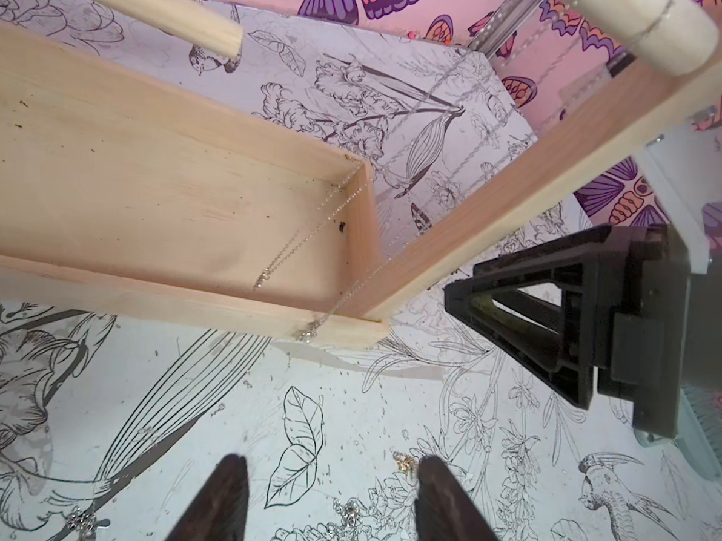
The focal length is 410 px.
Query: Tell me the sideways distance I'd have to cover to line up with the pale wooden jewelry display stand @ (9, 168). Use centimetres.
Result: Roughly 19.4 cm left for the pale wooden jewelry display stand @ (9, 168).
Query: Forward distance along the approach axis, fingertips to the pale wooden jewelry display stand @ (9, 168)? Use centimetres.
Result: Close to 17.5 cm.
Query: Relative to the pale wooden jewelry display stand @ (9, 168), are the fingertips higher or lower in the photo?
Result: In the photo, the fingertips appear lower than the pale wooden jewelry display stand @ (9, 168).
